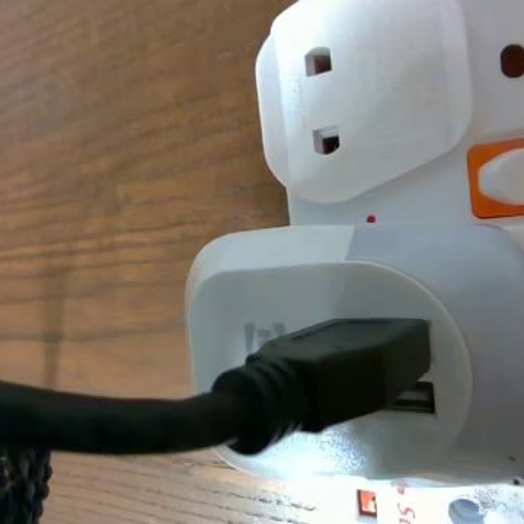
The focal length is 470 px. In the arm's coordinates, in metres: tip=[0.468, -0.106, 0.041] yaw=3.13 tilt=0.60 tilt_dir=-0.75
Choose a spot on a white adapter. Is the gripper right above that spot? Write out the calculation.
White adapter: at (283, 278)
Spot straight below the gripper: (259, 433)
Error right in the image ≈ 0.009 m
Error up in the image ≈ 0.032 m
Image right, in the arm's axes = (cos(yaw), sin(yaw)) = (cos(3.13), sin(3.13)) = (-1.000, 0.012)
Image up, in the arm's axes = (-sin(yaw), cos(yaw)) = (-0.012, -1.000)
Move = error right * image right + error up * image up = 0.009 * (-1.000, 0.012) + 0.032 * (-0.012, -1.000) = (-0.009, -0.032) m
New position = tip + move = (0.468, -0.106) + (-0.009, -0.032) = (0.459, -0.138) m
Length of the move = sqrt((-0.009)^2 + (-0.032)^2) = 0.033 m
Lined up (within 0.02 m)? 0.033 >= 0.02, so no
